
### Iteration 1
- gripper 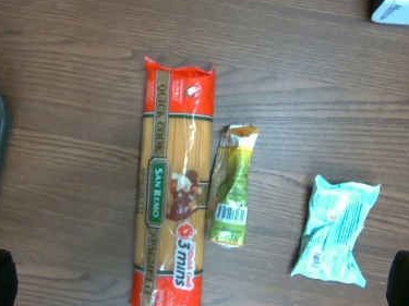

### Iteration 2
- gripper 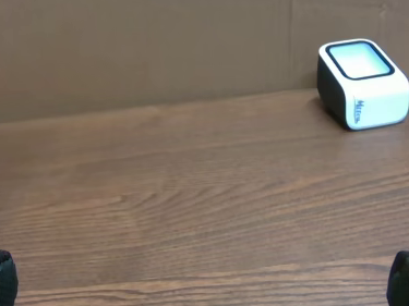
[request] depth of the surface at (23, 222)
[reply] 38.3 cm
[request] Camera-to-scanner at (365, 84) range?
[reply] 46.1 cm
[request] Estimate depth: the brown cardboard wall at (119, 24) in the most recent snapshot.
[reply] 56.7 cm
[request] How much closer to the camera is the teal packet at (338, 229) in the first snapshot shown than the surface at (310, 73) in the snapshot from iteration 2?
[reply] 18.8 cm
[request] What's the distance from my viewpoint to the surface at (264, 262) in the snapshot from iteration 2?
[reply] 30.8 cm
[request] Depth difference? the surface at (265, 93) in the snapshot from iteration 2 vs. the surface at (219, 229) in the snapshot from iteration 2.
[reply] 27.3 cm
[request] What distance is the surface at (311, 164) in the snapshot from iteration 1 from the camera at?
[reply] 44.9 cm
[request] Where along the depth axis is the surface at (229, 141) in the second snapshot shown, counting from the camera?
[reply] 49.0 cm
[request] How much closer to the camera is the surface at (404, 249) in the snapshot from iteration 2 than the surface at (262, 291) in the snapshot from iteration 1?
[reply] 13.5 cm
